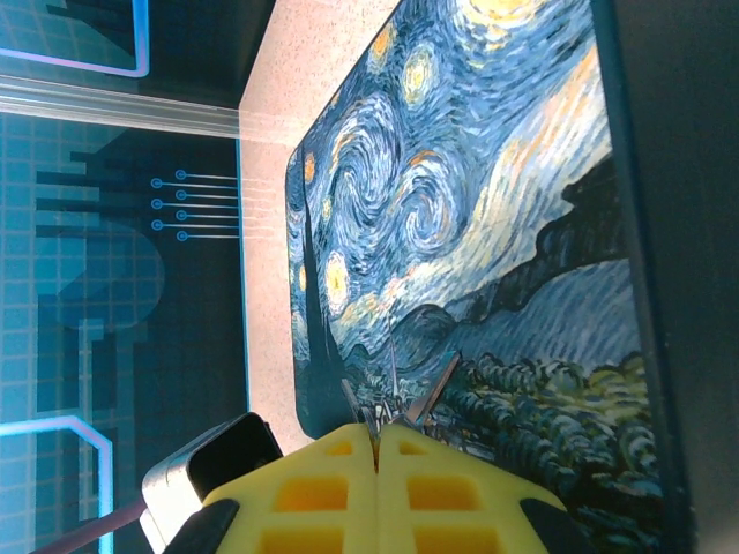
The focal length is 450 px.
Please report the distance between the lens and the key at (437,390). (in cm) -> 10.7 centimeters.
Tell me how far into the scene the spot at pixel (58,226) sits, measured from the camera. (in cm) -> 70.2 centimeters.
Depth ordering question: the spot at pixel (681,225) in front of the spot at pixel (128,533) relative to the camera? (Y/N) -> Y.
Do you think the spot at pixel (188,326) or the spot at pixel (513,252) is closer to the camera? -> The spot at pixel (513,252).
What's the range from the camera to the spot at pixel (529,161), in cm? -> 8.0 centimeters.
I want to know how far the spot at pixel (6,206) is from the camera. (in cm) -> 67.7 centimeters.
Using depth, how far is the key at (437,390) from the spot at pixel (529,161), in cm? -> 5.5 centimeters.
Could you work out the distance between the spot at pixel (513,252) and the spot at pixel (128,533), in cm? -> 81.5 centimeters.
